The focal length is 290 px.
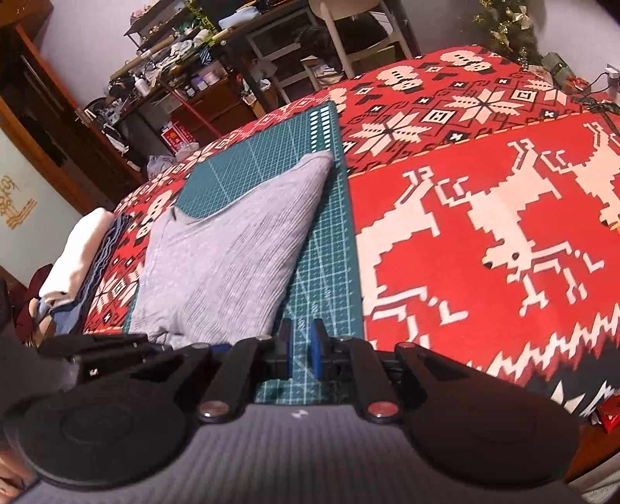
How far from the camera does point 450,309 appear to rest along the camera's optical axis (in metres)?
0.156

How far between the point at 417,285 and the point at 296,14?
1.889 meters

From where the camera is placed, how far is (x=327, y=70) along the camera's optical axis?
57.68 inches

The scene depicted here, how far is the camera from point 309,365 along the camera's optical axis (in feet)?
0.583

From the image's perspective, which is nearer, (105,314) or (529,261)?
(529,261)

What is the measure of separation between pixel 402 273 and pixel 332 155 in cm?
15.1

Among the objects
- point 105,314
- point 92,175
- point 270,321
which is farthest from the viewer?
point 92,175

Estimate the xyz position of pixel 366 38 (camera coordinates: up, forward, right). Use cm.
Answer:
(82.1, 84.3, 25.7)

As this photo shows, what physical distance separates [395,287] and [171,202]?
43.8 cm

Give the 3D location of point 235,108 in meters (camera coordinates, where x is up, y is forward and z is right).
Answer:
(0.945, 1.655, -0.404)

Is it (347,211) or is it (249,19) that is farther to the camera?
(249,19)

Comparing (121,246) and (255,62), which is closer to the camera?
(121,246)

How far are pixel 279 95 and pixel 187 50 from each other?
0.713 m

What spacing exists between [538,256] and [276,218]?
207 mm

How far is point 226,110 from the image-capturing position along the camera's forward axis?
1.664 metres

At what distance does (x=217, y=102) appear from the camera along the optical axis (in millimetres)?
1617

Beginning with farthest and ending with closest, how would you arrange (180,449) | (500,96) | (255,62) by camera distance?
(255,62), (500,96), (180,449)

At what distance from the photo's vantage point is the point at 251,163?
1.338 ft

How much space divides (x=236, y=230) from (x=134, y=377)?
202 mm

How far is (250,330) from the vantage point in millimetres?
201

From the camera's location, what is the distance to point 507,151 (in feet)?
0.654

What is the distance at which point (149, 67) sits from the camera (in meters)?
1.530

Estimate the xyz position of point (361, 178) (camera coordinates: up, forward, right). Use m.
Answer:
(0.075, 0.270, 0.061)
